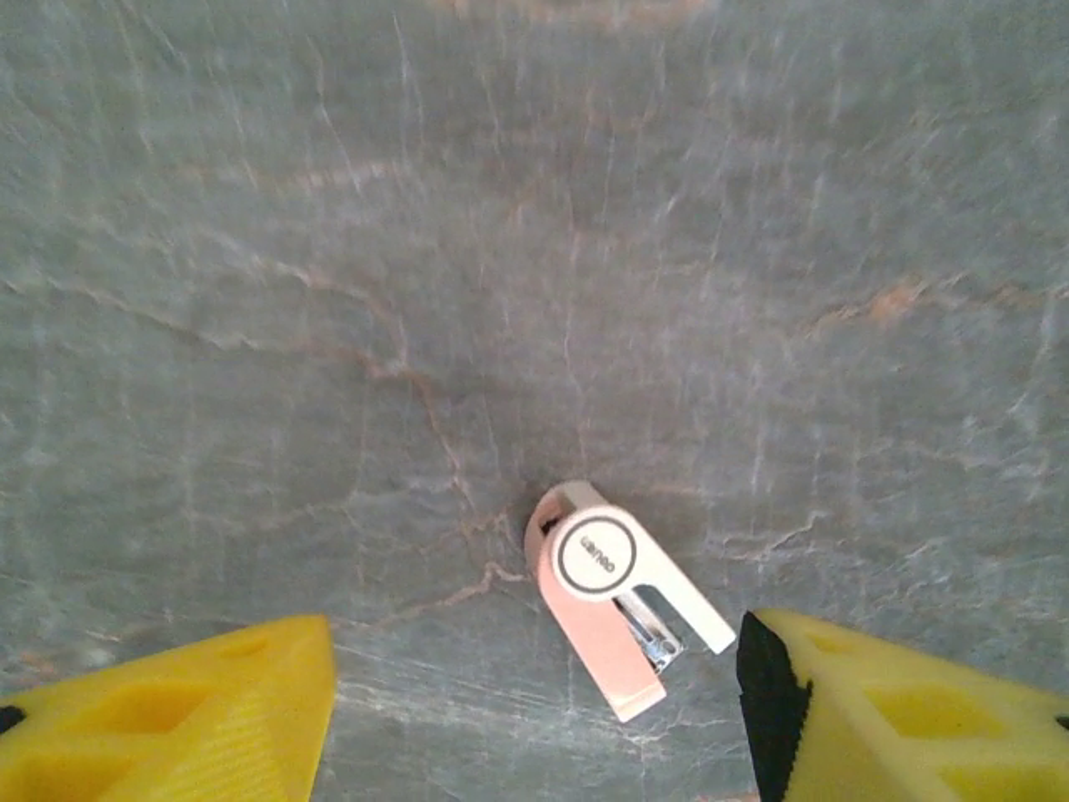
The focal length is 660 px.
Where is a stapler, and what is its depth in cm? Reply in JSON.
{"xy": [592, 555], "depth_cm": 17.0}
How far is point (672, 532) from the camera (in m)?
0.204
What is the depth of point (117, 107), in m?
0.163
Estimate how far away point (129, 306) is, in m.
0.168
